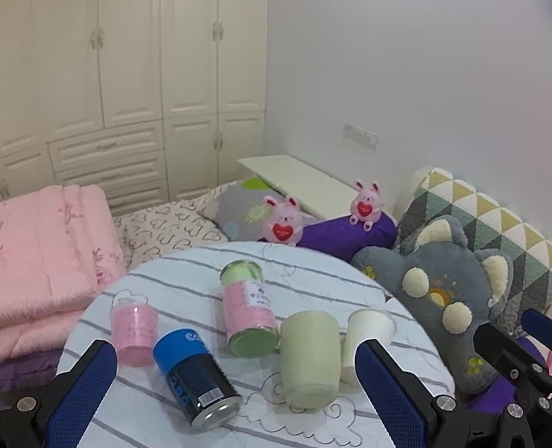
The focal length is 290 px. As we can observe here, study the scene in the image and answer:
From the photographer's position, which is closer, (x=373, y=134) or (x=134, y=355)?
(x=134, y=355)

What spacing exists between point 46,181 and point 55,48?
2.918ft

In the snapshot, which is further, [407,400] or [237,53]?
[237,53]

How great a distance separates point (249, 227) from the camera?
120.7 cm

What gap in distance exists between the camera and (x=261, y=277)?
419mm

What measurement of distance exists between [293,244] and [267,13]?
1.87m

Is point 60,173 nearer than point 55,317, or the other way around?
point 55,317

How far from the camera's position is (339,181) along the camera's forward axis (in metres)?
1.65

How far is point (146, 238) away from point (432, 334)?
4.124 feet

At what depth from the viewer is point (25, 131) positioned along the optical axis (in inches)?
47.62

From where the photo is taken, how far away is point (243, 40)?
175.8cm

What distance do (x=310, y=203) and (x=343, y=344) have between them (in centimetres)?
101.6

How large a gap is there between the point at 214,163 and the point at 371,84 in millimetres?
1283

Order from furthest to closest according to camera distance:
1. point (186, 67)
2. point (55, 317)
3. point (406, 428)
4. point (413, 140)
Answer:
1. point (186, 67)
2. point (413, 140)
3. point (55, 317)
4. point (406, 428)

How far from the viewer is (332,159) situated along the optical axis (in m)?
1.65

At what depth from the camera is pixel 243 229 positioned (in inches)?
48.53

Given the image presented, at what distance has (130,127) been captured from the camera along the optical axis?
1.64m

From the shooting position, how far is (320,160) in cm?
174.3

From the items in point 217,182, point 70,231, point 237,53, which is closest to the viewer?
point 70,231

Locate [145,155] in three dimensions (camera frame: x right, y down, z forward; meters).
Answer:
(-0.864, -0.489, 1.779)

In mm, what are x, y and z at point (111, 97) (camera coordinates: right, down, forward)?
(-987, -836, 1470)

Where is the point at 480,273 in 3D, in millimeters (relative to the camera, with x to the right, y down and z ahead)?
(618, 122, 694)

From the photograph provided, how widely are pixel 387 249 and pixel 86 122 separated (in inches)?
70.73
